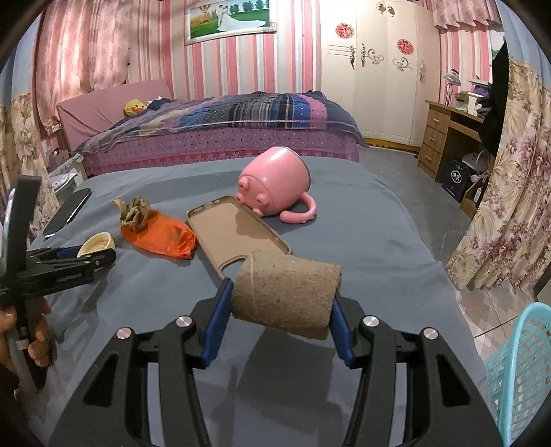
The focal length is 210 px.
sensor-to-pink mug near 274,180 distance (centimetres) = 24
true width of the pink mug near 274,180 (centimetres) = 9
